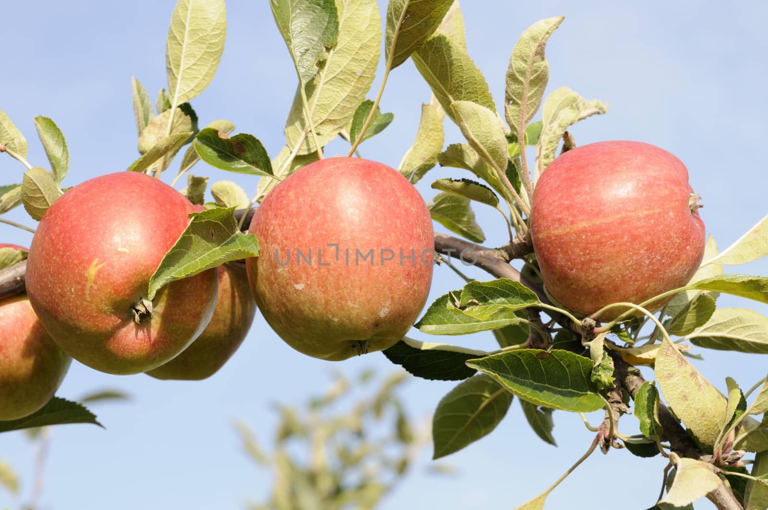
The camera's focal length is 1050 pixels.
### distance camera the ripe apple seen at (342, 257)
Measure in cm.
38.6

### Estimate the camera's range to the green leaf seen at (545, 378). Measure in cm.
39.4

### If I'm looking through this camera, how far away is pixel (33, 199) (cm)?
44.2

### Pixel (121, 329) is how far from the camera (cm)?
40.2

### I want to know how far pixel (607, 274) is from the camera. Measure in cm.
40.2

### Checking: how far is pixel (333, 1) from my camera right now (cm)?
43.8

